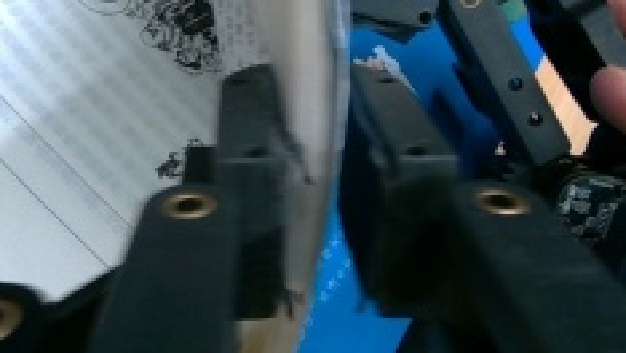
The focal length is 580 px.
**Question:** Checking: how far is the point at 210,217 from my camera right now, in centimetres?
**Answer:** The camera is 7.3 centimetres from the point at 210,217.

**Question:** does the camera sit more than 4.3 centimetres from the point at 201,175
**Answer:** Yes.

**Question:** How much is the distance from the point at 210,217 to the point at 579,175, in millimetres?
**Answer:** They're about 108 millimetres apart.

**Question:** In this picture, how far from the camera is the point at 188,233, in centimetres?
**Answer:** 7.1 centimetres from the camera.

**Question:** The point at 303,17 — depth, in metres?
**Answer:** That's 0.094 metres.

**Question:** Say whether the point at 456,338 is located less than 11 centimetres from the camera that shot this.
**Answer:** Yes.

